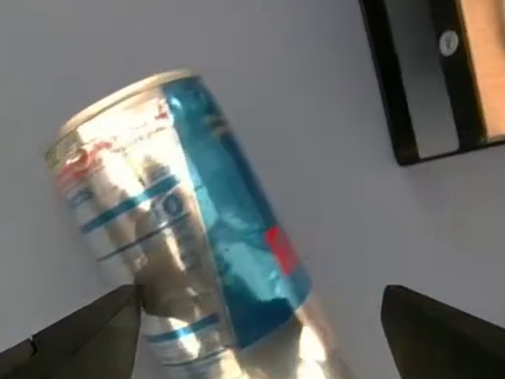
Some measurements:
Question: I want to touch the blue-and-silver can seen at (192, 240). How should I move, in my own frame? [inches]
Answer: 0.7 inches to the left / 0.6 inches up / 0.1 inches forward

